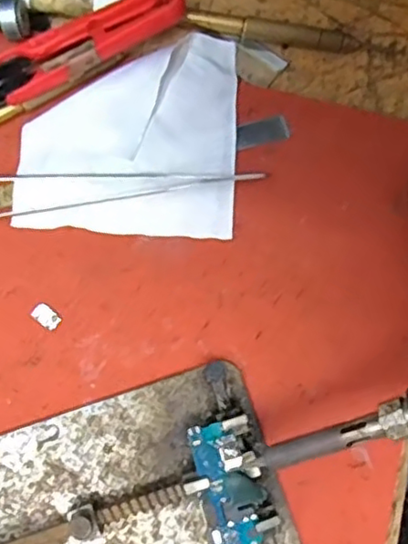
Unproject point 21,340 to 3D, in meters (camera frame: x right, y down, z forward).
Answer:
(-0.072, 0.027, 0.254)

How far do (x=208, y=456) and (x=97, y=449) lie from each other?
43 mm

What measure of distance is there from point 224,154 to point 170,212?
34 millimetres

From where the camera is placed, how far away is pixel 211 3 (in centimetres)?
29.4

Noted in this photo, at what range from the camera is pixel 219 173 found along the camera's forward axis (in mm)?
269

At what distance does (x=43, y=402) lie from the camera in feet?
0.815

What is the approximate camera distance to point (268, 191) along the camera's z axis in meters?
0.271

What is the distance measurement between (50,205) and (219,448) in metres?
0.117

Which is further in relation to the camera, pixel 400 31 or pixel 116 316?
pixel 400 31

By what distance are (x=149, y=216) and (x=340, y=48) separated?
11.4 centimetres

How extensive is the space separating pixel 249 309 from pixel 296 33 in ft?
0.408

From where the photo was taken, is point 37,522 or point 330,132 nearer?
point 37,522

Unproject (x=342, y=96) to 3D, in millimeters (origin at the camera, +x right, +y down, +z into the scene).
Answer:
(61, -77, 288)

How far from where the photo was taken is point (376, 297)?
263 millimetres

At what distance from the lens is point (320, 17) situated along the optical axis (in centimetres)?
29.4

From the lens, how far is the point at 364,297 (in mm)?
263

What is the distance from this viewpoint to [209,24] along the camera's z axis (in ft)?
0.931

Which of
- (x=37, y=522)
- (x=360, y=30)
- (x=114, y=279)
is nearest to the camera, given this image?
(x=37, y=522)

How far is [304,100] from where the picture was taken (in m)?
0.283

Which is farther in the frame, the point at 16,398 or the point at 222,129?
the point at 222,129

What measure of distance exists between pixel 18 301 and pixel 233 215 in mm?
93

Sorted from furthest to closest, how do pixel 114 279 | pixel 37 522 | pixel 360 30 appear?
1. pixel 360 30
2. pixel 114 279
3. pixel 37 522

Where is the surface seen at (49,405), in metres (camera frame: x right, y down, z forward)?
(-0.060, 0.052, 0.248)
